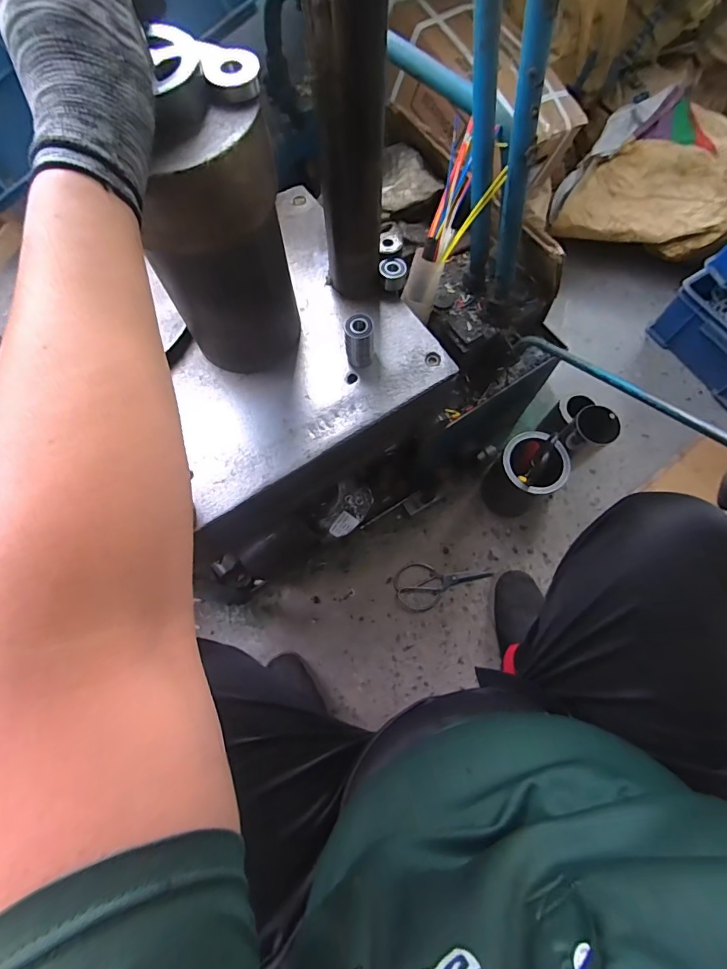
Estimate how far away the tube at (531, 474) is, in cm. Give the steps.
Opposite edges: (482, 501), (564, 445)
Real span ≈ 19.4 cm
Span in pixels = √((564 - 482)² + (501 - 445)²) = 99 px
Focal length ≈ 440 px
Depth = focal length · real span / span in pixels = 440 · 19.4 / 99 = 86.2 cm
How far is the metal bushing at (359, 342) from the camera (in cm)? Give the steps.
Opposite edges: (359, 314), (359, 371)
Real span ≈ 6.7 cm
Span in pixels = 371 - 314 = 57 px
Depth = focal length · real span / span in pixels = 440 · 6.7 / 57 = 51.7 cm
